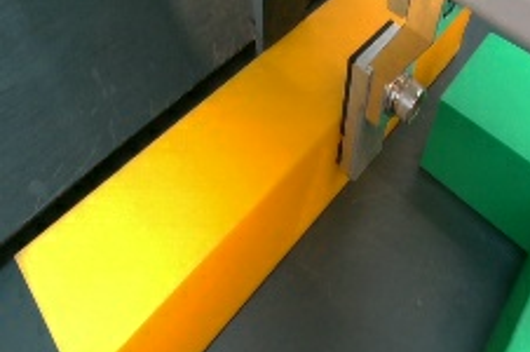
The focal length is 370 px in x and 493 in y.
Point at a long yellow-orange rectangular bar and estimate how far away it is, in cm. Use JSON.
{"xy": [134, 282], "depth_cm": 9.3}
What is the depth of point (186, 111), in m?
0.175
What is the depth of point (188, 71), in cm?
17.1
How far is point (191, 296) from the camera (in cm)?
10.1
